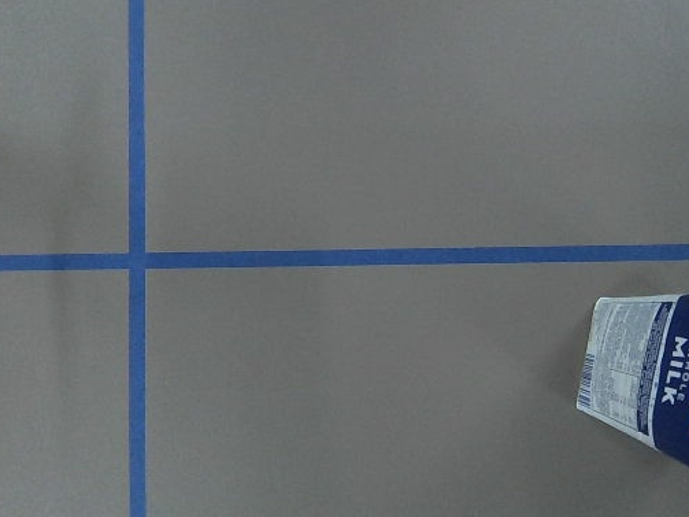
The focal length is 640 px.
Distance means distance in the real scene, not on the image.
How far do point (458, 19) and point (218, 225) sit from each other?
0.655ft

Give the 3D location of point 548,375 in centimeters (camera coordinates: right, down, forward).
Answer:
(12.7, 7.3, 39.0)

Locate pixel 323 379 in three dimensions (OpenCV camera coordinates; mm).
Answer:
(-13, 75, 397)

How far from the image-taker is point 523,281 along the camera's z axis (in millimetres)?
394

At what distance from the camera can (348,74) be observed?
0.408 m

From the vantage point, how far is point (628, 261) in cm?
39.2

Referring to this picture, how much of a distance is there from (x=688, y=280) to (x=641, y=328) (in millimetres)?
108

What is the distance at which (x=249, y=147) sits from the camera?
1.338 ft

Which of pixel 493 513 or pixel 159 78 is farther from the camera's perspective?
pixel 159 78

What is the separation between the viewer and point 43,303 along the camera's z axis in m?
0.408

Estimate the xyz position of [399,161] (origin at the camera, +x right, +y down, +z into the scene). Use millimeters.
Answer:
(35, -61, 403)

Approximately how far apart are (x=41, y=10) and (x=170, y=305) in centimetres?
20.6

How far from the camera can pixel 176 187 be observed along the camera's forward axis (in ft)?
1.341

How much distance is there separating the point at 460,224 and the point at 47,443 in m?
0.292

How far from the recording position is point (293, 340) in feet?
1.310

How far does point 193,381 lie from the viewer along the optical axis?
15.77 inches

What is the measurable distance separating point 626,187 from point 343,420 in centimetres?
23.0

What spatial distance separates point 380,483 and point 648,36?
12.93 inches

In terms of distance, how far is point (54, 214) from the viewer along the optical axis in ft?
1.350
